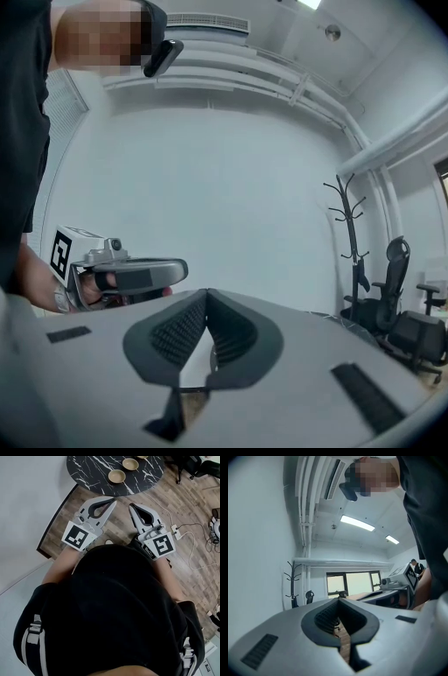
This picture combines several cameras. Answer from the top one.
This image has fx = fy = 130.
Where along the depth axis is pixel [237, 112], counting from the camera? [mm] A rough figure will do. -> 1235 mm
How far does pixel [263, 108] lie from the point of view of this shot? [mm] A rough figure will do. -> 1365 mm
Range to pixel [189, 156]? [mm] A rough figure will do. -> 986 mm
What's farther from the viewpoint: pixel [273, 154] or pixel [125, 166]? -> pixel [273, 154]
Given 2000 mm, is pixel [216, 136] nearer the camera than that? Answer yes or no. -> yes
